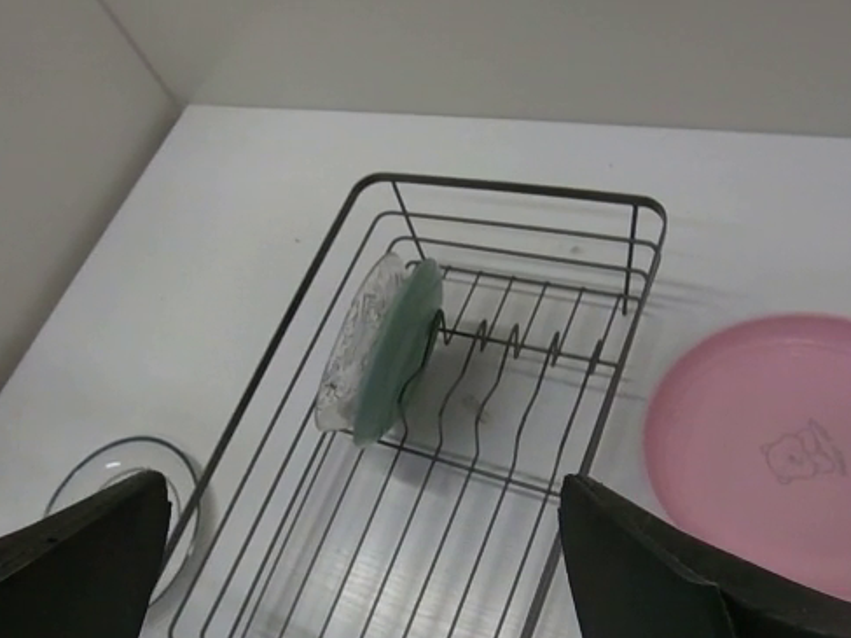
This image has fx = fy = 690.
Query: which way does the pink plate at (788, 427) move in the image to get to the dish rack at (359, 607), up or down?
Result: Down.
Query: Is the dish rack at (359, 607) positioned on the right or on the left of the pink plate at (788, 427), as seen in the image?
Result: Left.
